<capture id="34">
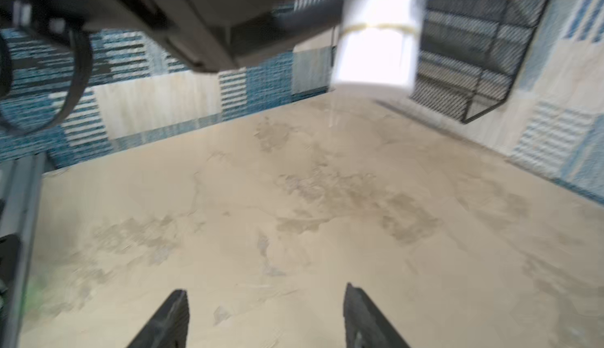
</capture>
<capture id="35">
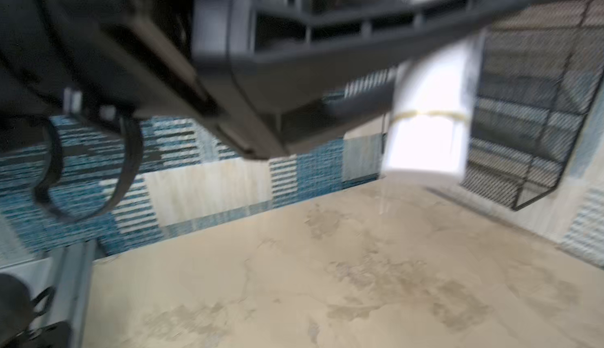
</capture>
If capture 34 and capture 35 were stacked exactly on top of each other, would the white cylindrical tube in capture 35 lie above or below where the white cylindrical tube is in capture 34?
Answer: Below.
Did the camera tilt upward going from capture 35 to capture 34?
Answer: No.
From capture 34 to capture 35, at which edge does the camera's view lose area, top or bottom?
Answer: Bottom.
